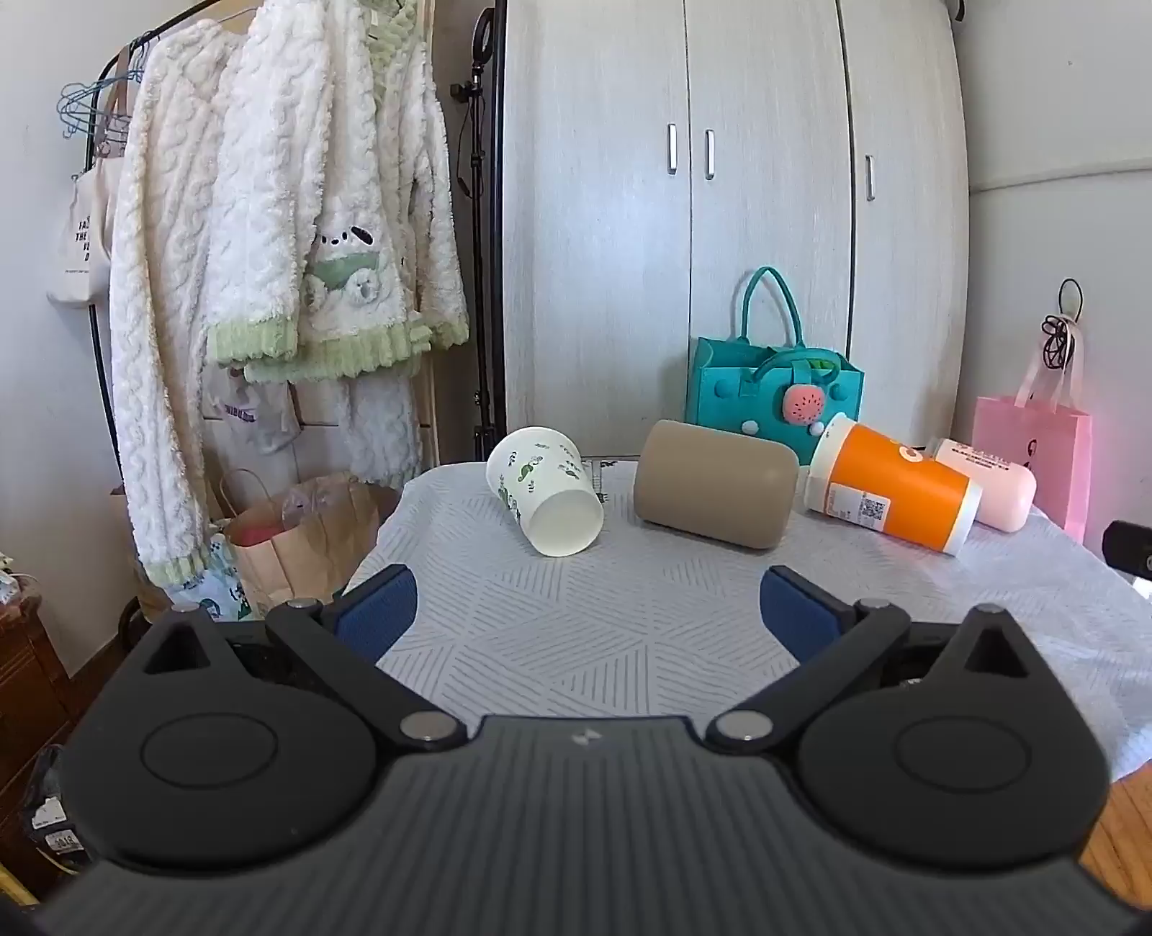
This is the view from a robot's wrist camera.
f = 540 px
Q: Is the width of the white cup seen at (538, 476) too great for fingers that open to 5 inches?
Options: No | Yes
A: No
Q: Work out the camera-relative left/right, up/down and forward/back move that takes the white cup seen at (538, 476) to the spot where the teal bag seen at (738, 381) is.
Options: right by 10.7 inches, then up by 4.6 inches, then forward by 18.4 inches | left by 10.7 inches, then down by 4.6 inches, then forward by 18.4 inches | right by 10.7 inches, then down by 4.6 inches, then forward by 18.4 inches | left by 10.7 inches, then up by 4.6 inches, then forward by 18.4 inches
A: right by 10.7 inches, then up by 4.6 inches, then forward by 18.4 inches
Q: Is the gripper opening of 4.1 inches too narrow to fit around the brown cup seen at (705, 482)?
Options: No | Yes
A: No
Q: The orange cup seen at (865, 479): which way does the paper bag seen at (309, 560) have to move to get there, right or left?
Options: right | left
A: right
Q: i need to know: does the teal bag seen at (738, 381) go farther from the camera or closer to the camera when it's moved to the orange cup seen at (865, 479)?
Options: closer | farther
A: closer
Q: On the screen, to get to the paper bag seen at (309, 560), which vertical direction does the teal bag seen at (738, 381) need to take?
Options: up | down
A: down
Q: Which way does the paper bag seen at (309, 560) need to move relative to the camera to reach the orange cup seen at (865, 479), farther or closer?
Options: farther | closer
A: closer
